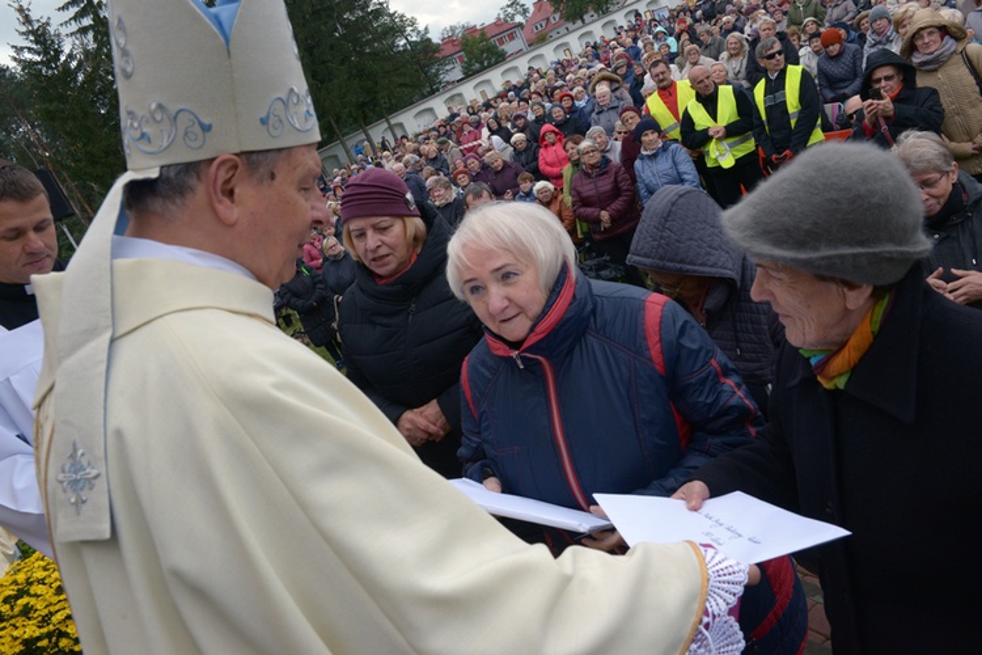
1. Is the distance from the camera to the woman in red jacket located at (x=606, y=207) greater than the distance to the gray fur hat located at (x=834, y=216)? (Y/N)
Y
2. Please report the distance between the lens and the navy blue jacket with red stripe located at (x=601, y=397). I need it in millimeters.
about 1728 mm
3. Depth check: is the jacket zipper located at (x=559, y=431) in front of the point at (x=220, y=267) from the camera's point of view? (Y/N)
N
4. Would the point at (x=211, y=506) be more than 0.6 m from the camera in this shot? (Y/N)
Y
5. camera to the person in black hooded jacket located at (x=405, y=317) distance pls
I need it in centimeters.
about 234.0 cm
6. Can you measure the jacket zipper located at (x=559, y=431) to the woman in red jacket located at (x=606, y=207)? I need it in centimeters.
about 316.0 cm
